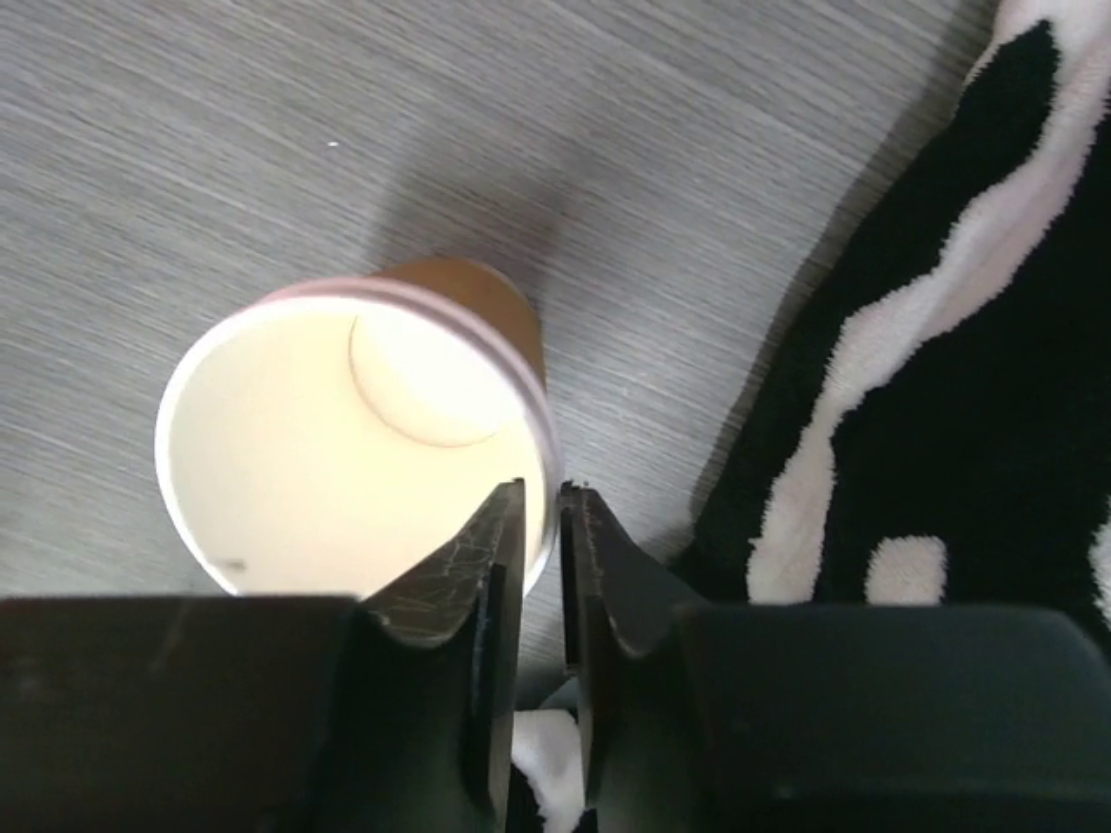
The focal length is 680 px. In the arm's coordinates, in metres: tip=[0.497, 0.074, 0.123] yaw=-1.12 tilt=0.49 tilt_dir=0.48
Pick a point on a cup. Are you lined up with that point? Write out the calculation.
Cup: at (337, 426)
Spot straight below the gripper: (545, 497)
Error right in the image ≈ -0.068 m
Error up in the image ≈ -0.012 m, after correcting for the viewing angle (in raw pixels, the point is above the landing spot)
Image right, in the arm's axes = (cos(yaw), sin(yaw)) = (cos(-1.12), sin(-1.12)) = (0.436, -0.900)
Image up, in the arm's axes = (-sin(yaw), cos(yaw)) = (0.900, 0.436)
Move = error right × image right + error up × image up = -0.068 × (0.436, -0.900) + (-0.012) × (0.900, 0.436) = (-0.040, 0.056) m
New position = tip + move = (0.497, 0.074) + (-0.040, 0.056) = (0.457, 0.130) m
Distance to move = √((-0.040)² + 0.056²) = 0.069 m
Lined up (within 0.02 m)? 0.069 ≥ 0.02, so no
